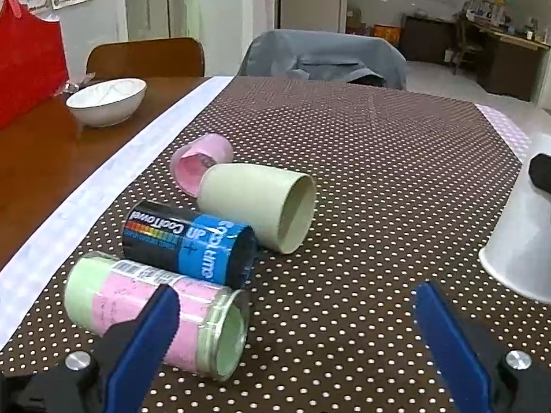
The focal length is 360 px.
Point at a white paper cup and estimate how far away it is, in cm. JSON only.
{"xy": [271, 199], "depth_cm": 31.1}
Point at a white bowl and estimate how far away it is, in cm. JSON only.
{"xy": [118, 105], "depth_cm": 57.7}
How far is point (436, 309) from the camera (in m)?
0.098
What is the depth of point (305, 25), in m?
3.596
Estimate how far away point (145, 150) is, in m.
0.521
